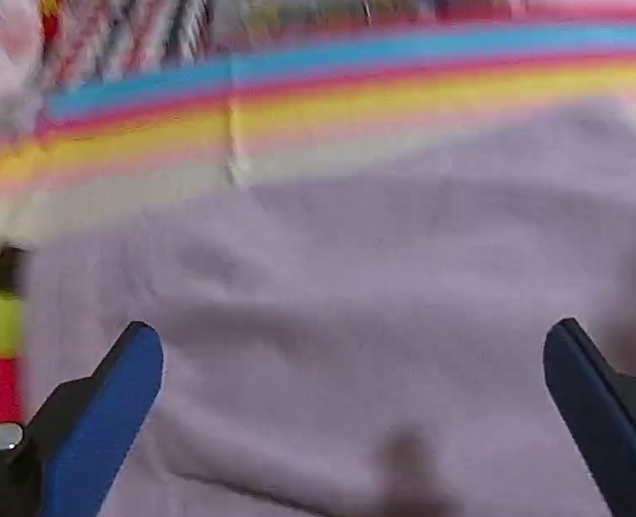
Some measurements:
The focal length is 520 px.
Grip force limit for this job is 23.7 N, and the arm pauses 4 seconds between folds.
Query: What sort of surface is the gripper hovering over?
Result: A surface covered with colourful fabrics
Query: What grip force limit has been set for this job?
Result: 23.7 N
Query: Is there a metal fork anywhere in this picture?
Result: No, there's no fork in view.
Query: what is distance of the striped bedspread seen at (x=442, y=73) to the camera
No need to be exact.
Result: 40 centimetres
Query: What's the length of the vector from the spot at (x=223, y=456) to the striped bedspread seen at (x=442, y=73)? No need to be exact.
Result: 35 centimetres
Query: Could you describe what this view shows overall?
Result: A pale purple cloth with soft wrinkles fills most of the view, lying on a fabric with bright stripes. Two dark blue and black gripper fingers reach in from the lower left and right. More patterned material is visible along the top, and the picture is a bit blurry.
